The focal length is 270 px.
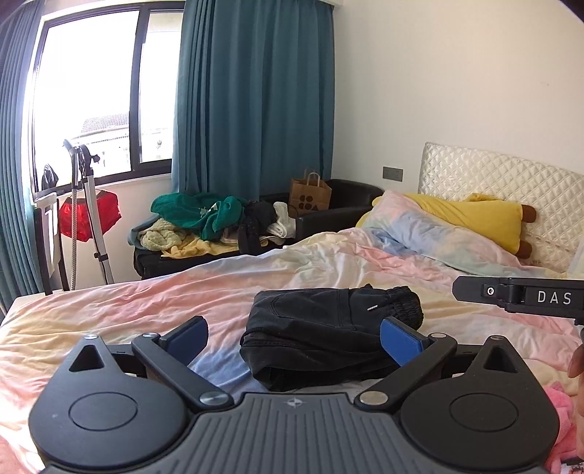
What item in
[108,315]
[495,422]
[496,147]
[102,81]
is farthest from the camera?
[102,81]

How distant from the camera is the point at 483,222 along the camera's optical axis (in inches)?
38.60

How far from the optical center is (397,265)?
0.923 m

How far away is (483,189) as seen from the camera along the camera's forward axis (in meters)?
1.089

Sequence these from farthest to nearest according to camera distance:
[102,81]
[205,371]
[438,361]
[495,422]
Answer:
[102,81] → [205,371] → [438,361] → [495,422]

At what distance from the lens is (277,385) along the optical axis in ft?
1.410

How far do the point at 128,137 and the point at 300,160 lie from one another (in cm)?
134.4

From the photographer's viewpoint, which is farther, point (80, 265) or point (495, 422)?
point (80, 265)

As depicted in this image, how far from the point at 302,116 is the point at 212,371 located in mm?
2008

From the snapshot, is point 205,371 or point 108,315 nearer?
point 205,371

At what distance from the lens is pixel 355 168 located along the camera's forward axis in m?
2.019

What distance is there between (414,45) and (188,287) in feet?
6.223

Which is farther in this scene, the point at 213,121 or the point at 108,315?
the point at 213,121

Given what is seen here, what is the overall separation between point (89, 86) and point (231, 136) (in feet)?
3.927

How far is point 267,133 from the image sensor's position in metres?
1.875

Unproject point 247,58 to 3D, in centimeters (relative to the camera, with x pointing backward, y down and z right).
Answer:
(-158.1, -142.3, -34.2)

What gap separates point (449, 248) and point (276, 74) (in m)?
1.726

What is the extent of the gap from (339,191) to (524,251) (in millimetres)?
1422

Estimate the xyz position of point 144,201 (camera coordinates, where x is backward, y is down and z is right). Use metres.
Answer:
(-1.657, -0.364, -1.041)

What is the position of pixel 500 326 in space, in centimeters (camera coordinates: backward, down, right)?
(-52.1, 18.0, 51.7)

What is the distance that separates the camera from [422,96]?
4.439 feet

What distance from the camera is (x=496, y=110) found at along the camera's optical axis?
3.237 ft

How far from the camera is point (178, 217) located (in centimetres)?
154.6
